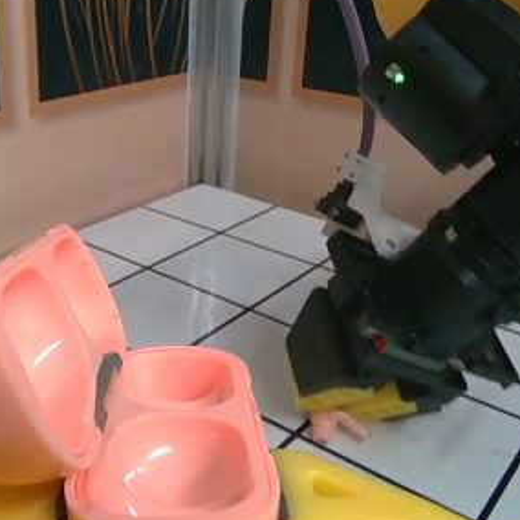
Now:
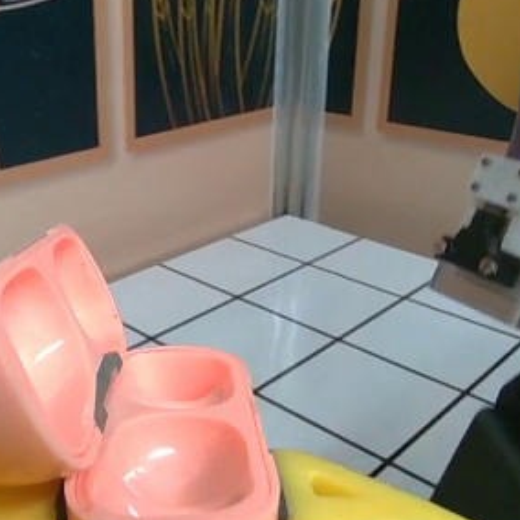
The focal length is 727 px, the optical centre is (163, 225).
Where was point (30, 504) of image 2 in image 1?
on the gripper
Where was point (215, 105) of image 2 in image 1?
[125, 68]
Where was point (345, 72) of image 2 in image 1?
[259, 36]
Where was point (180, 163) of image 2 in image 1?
[89, 130]
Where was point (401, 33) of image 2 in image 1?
out of view
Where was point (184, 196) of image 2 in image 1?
[93, 164]
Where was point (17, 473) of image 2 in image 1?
on the gripper
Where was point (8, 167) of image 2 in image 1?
out of view
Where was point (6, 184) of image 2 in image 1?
out of view
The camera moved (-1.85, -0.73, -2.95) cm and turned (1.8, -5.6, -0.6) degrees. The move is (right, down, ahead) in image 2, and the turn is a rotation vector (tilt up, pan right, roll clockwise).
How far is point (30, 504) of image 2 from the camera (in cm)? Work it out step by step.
Match in image 1: it moves with the camera, so can't triangulate
Depth by eye ~ 7.2 cm
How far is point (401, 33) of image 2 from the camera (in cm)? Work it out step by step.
Match in image 1: out of view, so can't triangulate
Depth by eye ~ 72.5 cm
